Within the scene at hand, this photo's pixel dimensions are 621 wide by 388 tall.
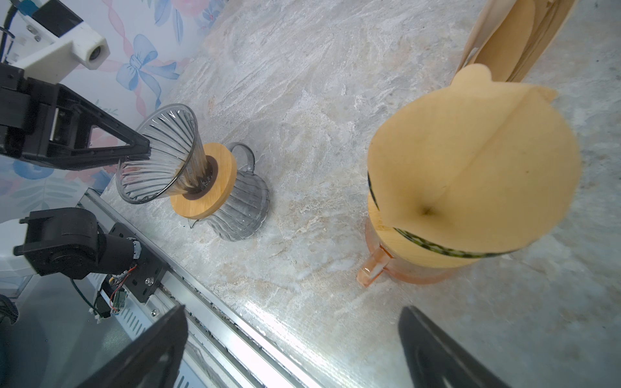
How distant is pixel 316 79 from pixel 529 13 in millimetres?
286

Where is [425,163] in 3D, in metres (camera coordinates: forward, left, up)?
(0.163, -0.098, 0.021)

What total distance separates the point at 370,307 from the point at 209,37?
2.549 ft

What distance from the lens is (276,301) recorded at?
0.980 ft

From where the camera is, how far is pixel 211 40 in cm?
64.6

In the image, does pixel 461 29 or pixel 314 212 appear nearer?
pixel 314 212

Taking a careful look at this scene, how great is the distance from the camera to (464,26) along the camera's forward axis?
346 millimetres

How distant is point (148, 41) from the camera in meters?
0.61

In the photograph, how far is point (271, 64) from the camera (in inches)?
19.48

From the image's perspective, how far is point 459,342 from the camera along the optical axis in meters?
0.22

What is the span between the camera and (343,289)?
0.896 ft

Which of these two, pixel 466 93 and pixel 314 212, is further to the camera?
pixel 314 212

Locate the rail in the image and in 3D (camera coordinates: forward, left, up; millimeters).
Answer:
(228, 332), at (308, 92, -184)

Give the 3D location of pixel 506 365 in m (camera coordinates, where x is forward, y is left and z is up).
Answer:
(0.200, -0.196, -0.148)

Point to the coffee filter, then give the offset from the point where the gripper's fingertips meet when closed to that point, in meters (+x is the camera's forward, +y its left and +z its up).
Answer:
(470, 161), offset (0.055, -0.123, 0.071)

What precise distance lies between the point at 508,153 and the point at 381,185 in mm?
74

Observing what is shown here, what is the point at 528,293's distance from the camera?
0.21 m

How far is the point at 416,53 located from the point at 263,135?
294 millimetres
